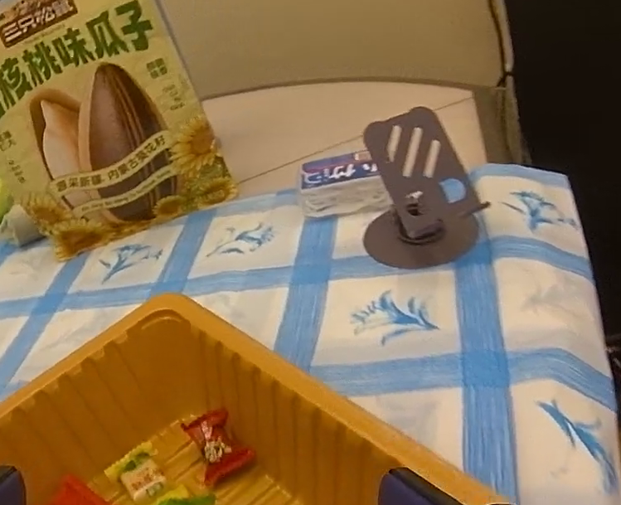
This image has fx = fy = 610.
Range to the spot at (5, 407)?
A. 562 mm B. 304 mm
B.
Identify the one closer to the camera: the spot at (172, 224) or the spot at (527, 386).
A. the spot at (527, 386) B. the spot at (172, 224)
A.
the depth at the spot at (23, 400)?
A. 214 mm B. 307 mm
B.
